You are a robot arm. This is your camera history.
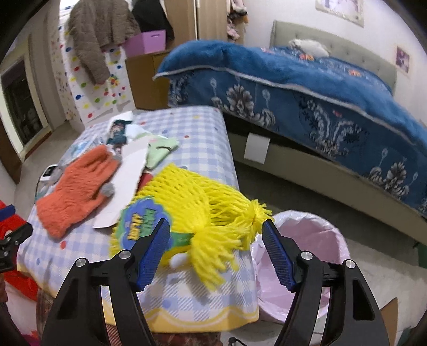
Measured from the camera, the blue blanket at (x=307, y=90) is 13 inches away.
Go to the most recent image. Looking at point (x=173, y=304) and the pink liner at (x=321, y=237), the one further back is the pink liner at (x=321, y=237).
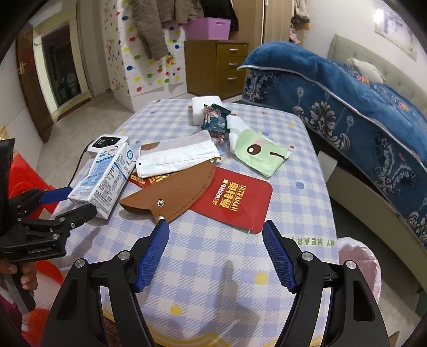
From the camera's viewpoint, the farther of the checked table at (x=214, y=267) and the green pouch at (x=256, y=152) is the green pouch.
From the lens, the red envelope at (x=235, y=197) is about 8 inches away.
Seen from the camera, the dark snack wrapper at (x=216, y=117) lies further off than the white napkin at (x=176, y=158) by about 2 inches.
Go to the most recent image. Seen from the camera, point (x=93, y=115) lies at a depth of 57 inches.
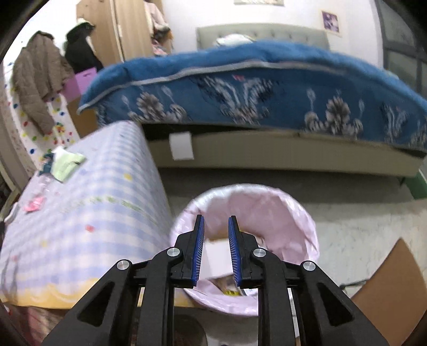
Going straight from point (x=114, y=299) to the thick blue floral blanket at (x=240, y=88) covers 18 inches.
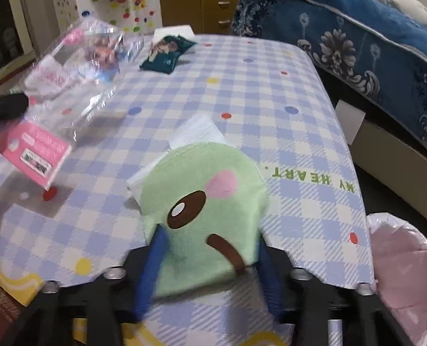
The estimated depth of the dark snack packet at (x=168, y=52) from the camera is 11 inches.
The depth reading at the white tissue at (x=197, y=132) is 8 inches.
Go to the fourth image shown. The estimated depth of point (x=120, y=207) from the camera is 6 inches.
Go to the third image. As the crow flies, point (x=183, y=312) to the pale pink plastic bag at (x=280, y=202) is 17 inches.
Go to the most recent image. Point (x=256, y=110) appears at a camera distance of 9 inches.
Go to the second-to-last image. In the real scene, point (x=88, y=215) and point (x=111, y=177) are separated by 3 inches, point to point.
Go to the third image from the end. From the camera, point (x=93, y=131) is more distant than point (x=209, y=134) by 35 inches.
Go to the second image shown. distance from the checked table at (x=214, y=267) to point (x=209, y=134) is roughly 8 inches
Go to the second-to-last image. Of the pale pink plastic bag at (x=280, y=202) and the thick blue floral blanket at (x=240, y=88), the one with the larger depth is the thick blue floral blanket.
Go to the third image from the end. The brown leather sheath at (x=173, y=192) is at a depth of 8 inches.
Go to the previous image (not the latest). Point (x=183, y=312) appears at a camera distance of 15 inches.
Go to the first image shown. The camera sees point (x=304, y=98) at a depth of 14 inches.
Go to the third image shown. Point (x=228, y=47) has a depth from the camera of 14 inches.
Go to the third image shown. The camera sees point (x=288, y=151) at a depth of 21 inches.
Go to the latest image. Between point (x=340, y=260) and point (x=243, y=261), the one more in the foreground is point (x=243, y=261).
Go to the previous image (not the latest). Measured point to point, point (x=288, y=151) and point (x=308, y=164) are 4 inches apart.
